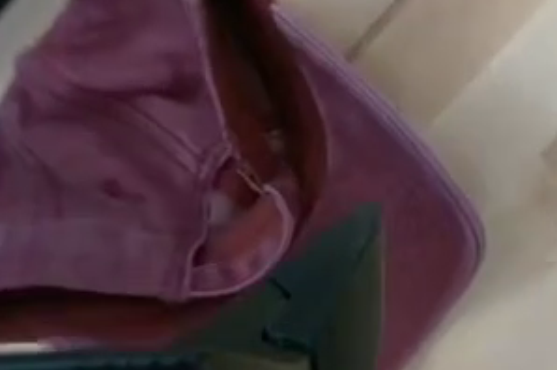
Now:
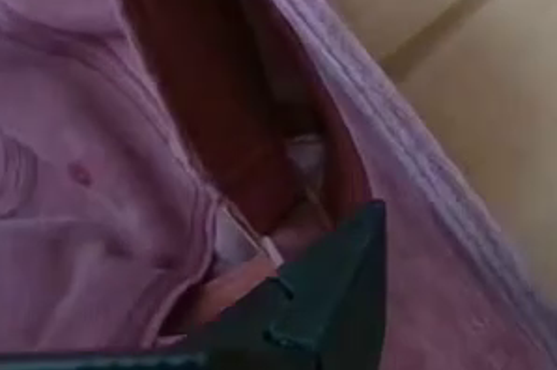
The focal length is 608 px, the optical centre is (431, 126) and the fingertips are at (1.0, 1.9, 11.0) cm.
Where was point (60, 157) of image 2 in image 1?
[90, 178]
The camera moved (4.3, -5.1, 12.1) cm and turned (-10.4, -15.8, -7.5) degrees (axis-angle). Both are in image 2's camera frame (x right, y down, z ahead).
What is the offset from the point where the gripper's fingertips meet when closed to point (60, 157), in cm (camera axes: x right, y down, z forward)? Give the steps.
Match in image 1: (90, 178)
Lens distortion: small
Corrected for the turn = (90, 178) rotated by (10.4, 15.8, 7.5) degrees = (287, 37)
Parallax in x = 287 - 60 = 227 px
Pixels from centre = 287 - 431 = -144 px
Depth = (focal length × move right - pixels from centre × move ahead) / parallax = (608 × 4.3 - (-144) × 12.1) / 227 = (2614.4 - (-1742.4)) / 227 = 4356.8 / 227 = 19.2 cm
Right of the camera ≈ -11.9 cm
Down from the camera ≈ 1.0 cm
From the fingertips = (right, down, depth) - fingertips = (-11.9, 1.0, 19.2) - (1.0, 1.9, 11.0) = (-12.9, -0.9, 8.2) cm
Is that point where the fingertips would close? no
